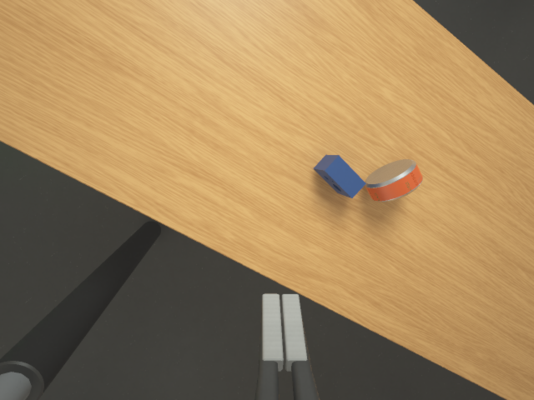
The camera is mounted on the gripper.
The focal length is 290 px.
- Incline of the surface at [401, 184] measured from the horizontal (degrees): 14
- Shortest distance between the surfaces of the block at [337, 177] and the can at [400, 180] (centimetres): 1.3
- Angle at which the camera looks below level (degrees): 77
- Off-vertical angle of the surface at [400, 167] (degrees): 0
